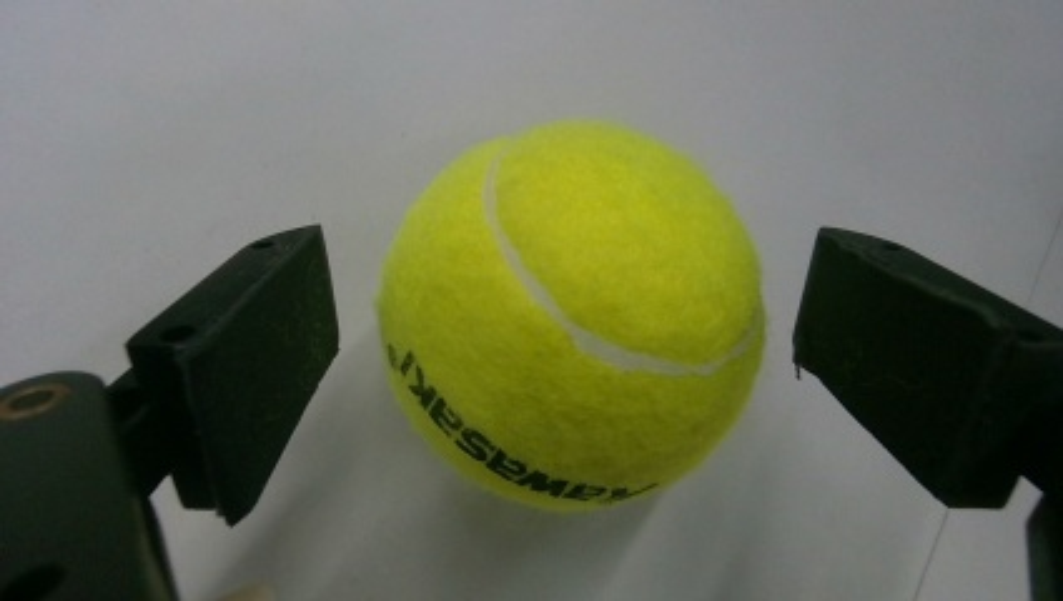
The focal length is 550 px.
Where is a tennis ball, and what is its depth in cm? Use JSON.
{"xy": [570, 311], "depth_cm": 6.8}
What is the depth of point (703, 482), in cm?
12.6
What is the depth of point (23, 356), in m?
0.110
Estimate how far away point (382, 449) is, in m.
0.116
